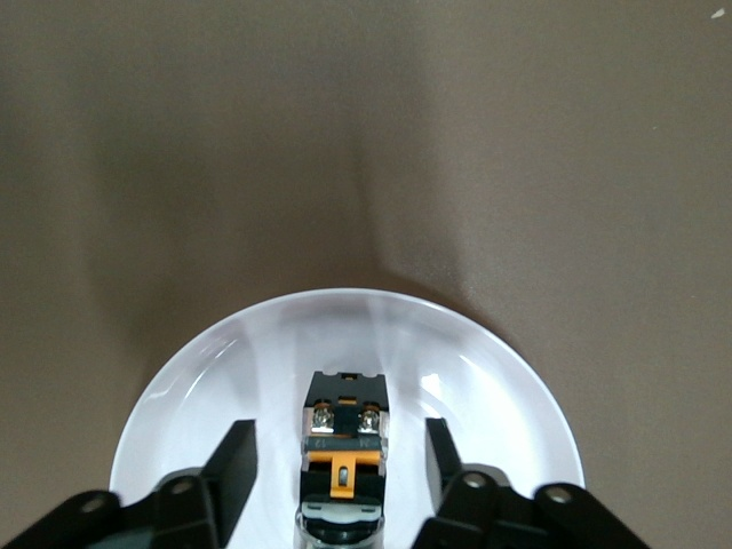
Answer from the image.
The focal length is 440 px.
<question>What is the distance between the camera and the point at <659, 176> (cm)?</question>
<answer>16.9 cm</answer>
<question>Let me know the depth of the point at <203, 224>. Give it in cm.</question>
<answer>17.0 cm</answer>
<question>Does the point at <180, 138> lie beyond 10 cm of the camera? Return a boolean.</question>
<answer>True</answer>
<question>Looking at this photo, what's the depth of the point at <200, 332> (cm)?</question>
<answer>17.6 cm</answer>
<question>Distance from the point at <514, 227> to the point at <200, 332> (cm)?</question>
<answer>13.0 cm</answer>
